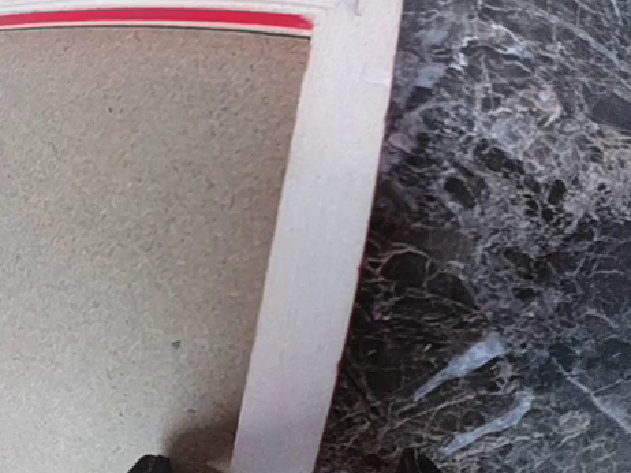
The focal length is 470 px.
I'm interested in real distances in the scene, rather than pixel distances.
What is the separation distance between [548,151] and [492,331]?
4.2 cm

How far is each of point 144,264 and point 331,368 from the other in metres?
0.04

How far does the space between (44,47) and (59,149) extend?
0.03m

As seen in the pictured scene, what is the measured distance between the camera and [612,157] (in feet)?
0.31

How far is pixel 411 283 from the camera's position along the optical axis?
0.324 ft

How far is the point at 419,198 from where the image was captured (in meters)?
0.10

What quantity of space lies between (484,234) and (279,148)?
4.7 centimetres

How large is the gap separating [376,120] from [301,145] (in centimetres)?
1.4

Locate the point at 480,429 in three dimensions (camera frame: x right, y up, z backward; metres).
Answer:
(0.038, -0.044, -0.096)

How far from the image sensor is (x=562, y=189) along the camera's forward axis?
95mm

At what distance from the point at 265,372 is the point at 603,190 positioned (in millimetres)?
84

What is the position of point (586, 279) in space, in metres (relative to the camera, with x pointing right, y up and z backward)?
(0.062, -0.010, -0.094)

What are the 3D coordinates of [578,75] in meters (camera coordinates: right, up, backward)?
(0.062, 0.038, -0.095)

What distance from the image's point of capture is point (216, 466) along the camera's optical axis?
0.09 m

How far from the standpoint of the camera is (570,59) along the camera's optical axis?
9.5 centimetres

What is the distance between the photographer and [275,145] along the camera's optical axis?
0.09m

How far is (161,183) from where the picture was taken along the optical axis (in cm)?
9.3

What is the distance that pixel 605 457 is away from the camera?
0.303 ft
